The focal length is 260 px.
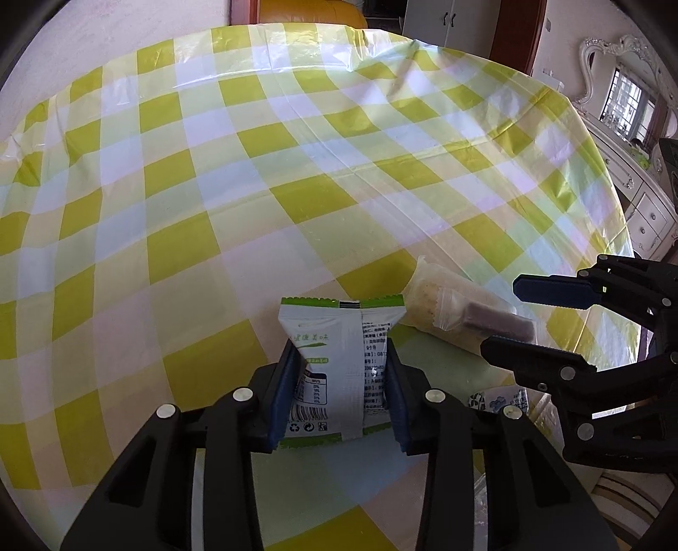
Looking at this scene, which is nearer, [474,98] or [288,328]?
[288,328]

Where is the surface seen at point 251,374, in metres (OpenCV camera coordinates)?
(-0.045, 0.046, 0.120)

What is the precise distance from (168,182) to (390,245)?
21.7 centimetres

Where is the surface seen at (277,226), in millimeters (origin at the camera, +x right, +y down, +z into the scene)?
(-45, -40, 183)

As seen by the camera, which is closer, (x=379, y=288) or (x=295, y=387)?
(x=295, y=387)

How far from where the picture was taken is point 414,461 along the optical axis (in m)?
0.100

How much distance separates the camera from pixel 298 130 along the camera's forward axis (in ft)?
0.870

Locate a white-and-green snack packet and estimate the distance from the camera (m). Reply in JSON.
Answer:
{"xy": [339, 339], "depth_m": 0.104}

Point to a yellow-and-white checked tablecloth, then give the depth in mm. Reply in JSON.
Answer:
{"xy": [297, 178], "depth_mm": 222}

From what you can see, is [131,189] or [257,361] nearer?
[257,361]

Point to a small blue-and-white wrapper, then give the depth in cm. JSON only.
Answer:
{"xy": [496, 399], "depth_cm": 10.5}

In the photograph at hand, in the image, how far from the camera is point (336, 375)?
97 mm

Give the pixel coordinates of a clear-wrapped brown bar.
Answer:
(500, 324)

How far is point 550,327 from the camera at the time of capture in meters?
0.150

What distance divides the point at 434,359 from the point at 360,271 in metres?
0.071

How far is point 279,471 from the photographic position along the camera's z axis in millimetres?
93

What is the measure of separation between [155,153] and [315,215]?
0.211m

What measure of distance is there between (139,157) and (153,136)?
0.108 feet

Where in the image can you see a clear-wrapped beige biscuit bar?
(441, 305)

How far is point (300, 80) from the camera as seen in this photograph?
29.7cm

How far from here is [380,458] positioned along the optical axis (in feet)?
0.331

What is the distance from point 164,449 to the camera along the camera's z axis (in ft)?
0.157
